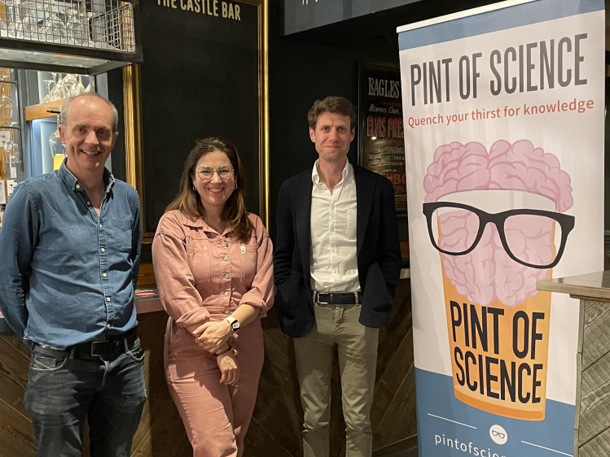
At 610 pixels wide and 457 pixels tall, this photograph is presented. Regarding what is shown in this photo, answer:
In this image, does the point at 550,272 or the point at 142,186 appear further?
the point at 142,186

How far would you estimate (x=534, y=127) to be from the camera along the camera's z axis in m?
2.35

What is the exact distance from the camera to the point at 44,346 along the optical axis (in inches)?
80.6

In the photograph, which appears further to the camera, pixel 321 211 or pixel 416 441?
pixel 416 441

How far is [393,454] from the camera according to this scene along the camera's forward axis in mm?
3790

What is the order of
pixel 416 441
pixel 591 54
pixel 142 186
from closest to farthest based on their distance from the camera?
1. pixel 591 54
2. pixel 142 186
3. pixel 416 441

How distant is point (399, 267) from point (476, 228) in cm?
42

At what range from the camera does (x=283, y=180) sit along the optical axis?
4.05 m

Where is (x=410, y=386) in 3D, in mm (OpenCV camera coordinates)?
(630, 951, 3837)

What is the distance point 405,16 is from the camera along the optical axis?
3.45 metres

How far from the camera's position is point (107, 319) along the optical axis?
6.90 feet

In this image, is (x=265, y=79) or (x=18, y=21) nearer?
(x=18, y=21)

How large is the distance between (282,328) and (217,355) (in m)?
0.49

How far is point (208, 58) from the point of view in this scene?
361 centimetres

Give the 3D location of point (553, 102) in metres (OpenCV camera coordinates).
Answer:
(0.88, -0.45, 2.29)

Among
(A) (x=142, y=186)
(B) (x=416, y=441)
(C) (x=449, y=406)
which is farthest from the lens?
(B) (x=416, y=441)

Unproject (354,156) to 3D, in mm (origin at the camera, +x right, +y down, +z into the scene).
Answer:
(345, -501, 4440)

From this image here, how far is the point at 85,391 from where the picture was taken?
6.90 feet

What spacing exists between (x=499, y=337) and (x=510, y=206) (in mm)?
509

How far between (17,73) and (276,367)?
3190 mm

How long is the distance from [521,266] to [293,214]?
0.99m

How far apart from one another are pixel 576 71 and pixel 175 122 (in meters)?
2.07

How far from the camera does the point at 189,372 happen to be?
242 cm
